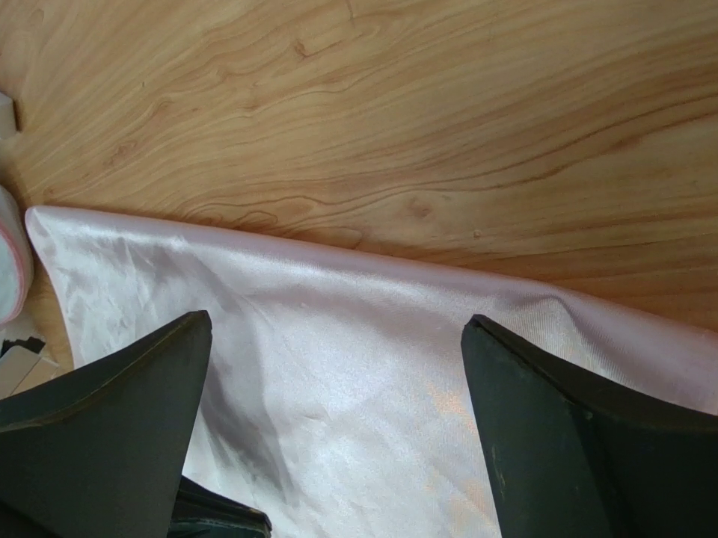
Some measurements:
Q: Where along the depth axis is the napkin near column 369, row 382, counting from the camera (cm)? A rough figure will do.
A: Approx. 23 centimeters
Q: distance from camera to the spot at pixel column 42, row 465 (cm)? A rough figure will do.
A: Approx. 6 centimeters
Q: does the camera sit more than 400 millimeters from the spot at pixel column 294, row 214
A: No
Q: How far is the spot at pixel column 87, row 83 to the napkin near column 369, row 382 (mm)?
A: Approx. 275 millimeters
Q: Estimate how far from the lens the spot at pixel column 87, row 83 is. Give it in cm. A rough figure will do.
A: Approx. 32 centimeters
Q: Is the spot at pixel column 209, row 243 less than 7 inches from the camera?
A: No
